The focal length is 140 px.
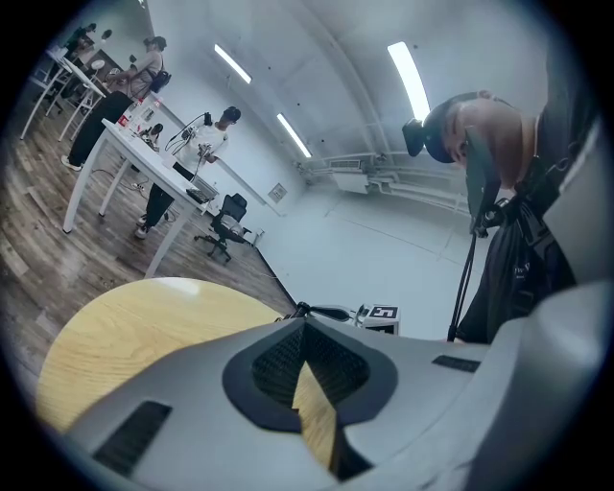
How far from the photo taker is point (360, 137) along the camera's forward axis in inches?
106.64

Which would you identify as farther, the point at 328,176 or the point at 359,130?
the point at 328,176

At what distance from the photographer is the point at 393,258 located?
232.0cm

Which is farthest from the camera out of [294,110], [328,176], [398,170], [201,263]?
[328,176]

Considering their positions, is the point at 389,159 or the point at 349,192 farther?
the point at 349,192

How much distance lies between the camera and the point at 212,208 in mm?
3944

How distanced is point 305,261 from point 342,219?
1.393 meters

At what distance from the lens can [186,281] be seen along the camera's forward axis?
0.937 ft

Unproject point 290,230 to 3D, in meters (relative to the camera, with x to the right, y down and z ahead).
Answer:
(-0.579, -0.367, 4.502)

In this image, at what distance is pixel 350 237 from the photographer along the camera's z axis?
10.139ft

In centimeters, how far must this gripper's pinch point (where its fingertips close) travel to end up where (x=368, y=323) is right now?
17.7

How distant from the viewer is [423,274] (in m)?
1.893

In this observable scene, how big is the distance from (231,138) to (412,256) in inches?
212.33

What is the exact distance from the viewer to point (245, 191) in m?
4.346

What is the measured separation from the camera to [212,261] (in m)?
1.968

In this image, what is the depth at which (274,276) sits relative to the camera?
3.800 m

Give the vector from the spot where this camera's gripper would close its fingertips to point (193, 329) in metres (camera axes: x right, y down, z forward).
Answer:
(-0.213, 0.102, 0.083)

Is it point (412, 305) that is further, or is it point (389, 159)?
point (389, 159)

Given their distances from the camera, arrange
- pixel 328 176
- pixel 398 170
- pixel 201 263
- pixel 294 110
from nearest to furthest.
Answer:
pixel 201 263 → pixel 398 170 → pixel 294 110 → pixel 328 176

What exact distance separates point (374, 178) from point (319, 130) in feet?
6.528

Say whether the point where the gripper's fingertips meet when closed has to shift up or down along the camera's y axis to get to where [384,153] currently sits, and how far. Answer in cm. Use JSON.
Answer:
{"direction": "up", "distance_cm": 153.5}

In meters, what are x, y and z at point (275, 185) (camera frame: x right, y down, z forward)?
(-1.149, -1.991, 4.800)

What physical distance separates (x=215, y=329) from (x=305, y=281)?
9.791ft

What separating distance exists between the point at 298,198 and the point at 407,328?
16.672 ft

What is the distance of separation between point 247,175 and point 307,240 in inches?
111.80

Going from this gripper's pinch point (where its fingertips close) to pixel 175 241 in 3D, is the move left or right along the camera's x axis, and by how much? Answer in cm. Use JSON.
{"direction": "left", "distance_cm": 180.0}

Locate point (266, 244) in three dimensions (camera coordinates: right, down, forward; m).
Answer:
(-1.456, 0.063, 4.839)
